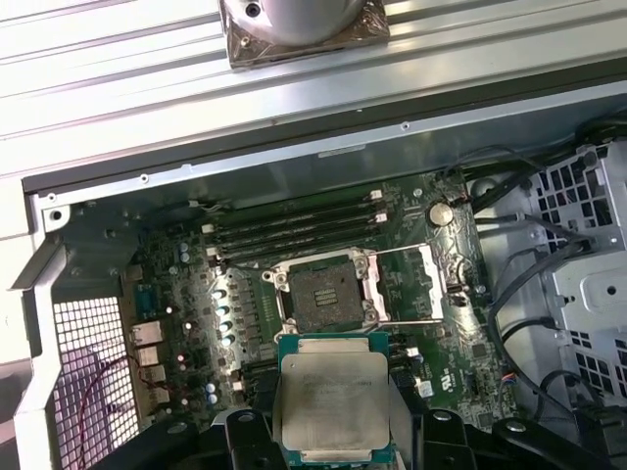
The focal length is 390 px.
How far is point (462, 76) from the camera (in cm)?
37.4
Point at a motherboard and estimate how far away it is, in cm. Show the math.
Pixel: (373, 257)
Endpoints: (134, 343), (489, 297)
Span in pixels = √((489 - 134)² + (343 - 297)²) = 358 px
Physical span ≈ 30.1 cm
Depth = focal length × physical span / span in pixels = 390 × 30.1 / 358 = 32.8 cm
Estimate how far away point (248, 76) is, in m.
0.38
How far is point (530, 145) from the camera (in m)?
0.33
